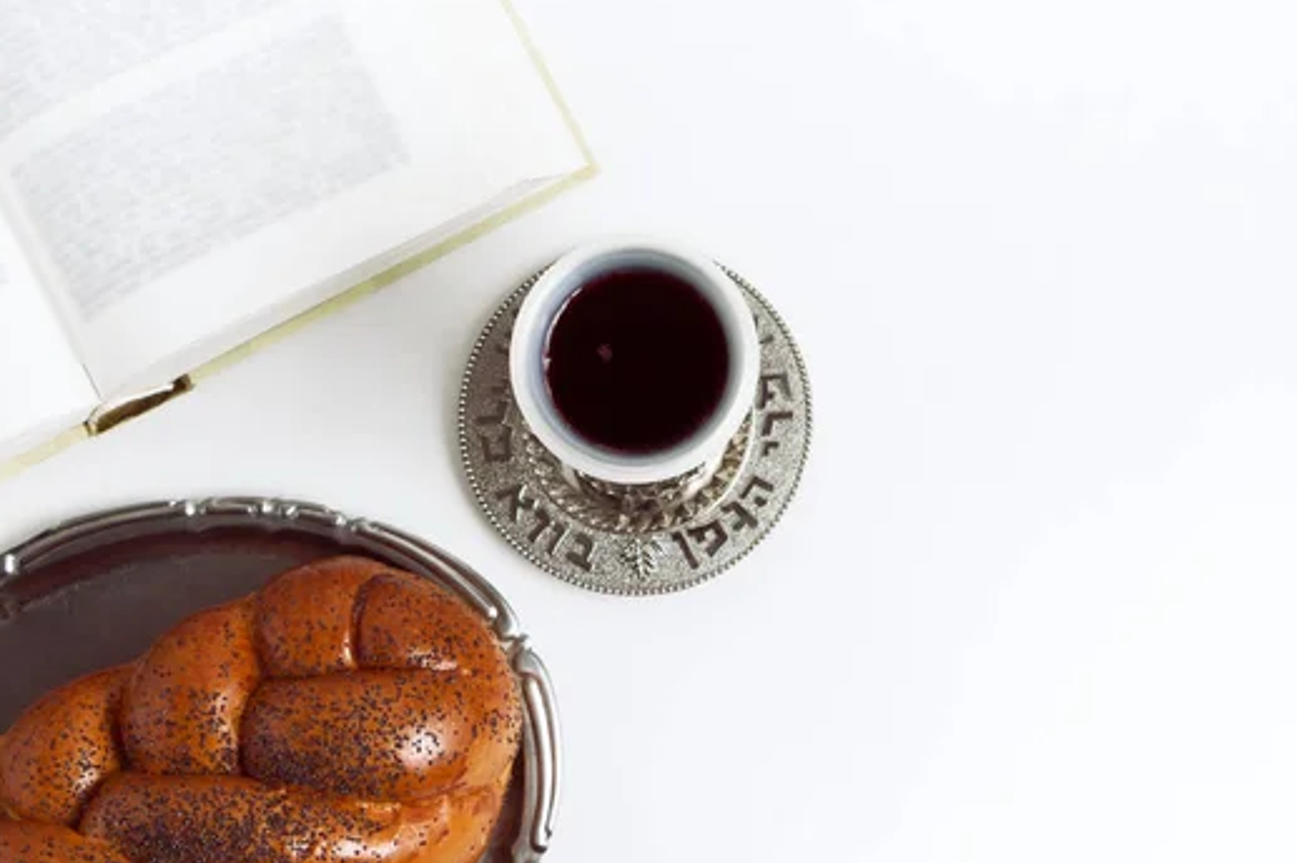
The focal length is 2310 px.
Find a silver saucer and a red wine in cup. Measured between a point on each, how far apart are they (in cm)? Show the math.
Silver saucer: pixel (633, 518), depth ~ 76.1 cm
Red wine in cup: pixel (635, 362), depth ~ 71.5 cm
Difference across the image ~ 5.0 cm
Depth difference = 76.1 - 71.5 = 4.6 cm
Straight-line distance = sqrt(difference across the image**2 + depth difference**2) = sqrt(5.0**2 + 4.6**2) = 6.8 cm
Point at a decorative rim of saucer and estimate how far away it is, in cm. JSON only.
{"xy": [590, 535], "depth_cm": 76.1}
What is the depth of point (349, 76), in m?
0.76
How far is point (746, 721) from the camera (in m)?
0.77
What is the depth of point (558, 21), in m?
0.80
